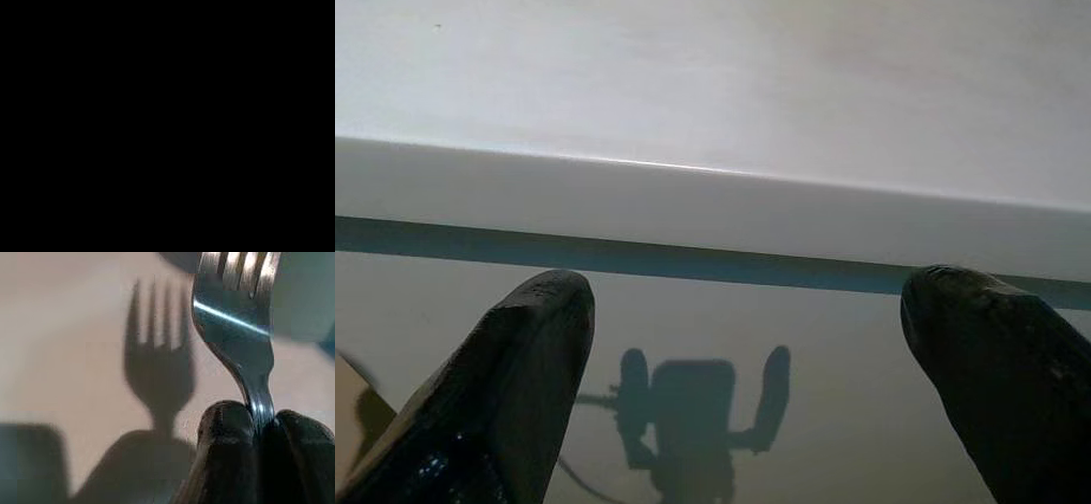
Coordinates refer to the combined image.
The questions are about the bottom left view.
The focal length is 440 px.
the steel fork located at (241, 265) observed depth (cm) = 12
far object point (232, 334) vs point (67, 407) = point (67, 407)
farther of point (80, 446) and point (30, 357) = point (30, 357)
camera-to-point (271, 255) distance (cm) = 12
